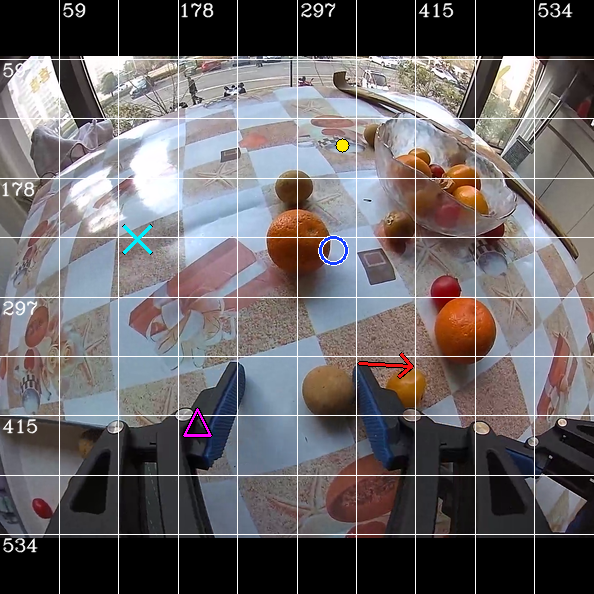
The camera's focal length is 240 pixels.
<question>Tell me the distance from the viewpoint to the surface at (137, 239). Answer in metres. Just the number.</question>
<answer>0.163</answer>
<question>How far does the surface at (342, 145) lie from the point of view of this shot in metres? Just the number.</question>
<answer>0.213</answer>
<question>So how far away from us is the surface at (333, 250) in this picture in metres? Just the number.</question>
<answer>0.157</answer>
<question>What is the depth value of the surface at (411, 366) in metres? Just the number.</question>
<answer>0.125</answer>
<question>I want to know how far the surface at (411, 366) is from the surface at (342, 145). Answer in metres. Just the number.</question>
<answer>0.214</answer>
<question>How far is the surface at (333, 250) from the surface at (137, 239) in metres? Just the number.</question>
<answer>0.153</answer>
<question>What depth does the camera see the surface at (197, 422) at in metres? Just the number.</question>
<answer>0.072</answer>
